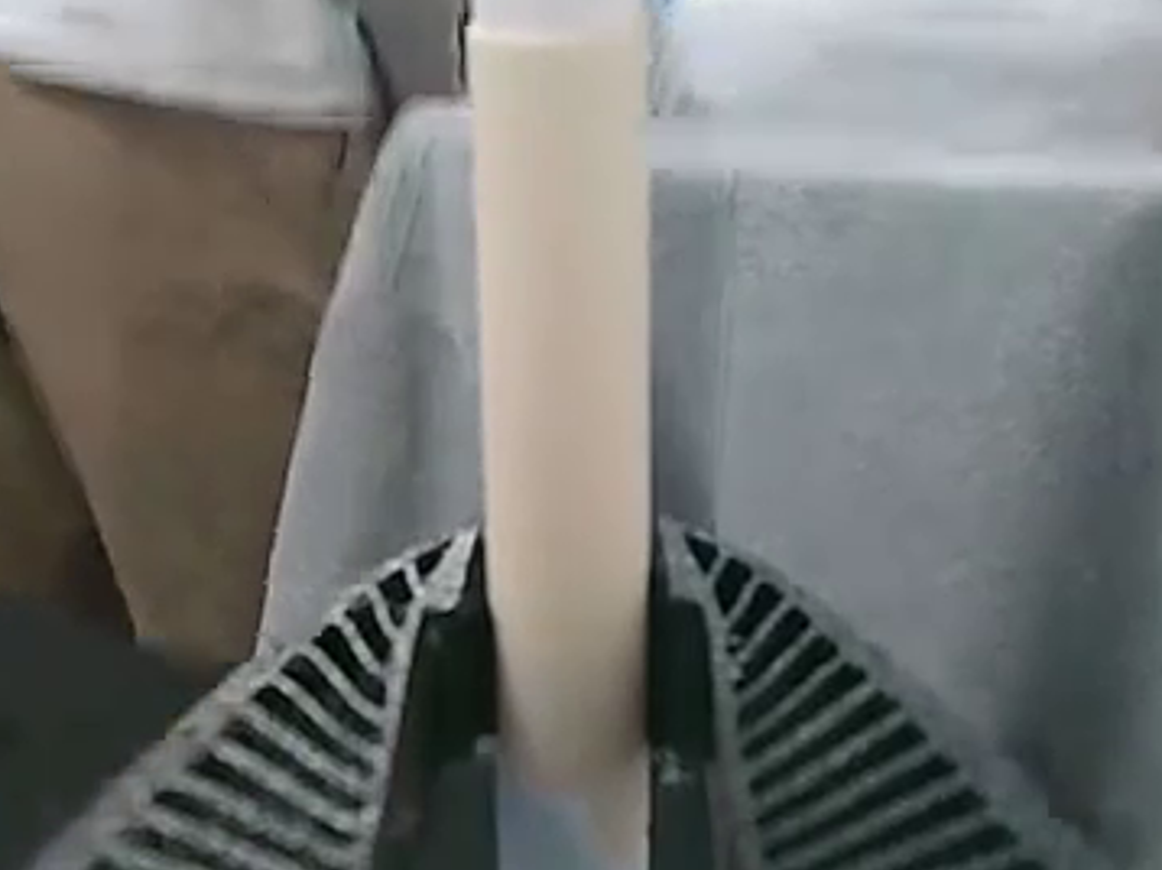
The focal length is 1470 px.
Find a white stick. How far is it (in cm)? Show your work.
Pixel: (559, 40)
Edges: (485, 442), (647, 440)
Size in pixels = sqrt((647 - 485)**2 + (442 - 440)**2) = 162 px
Actual size ~ 1.2 cm
Depth = focal length * actual size / size in pixels = 1470 * 1.2 / 162 = 10.9 cm
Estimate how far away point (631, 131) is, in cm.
10.5
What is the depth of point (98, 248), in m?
0.862
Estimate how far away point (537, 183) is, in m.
0.103
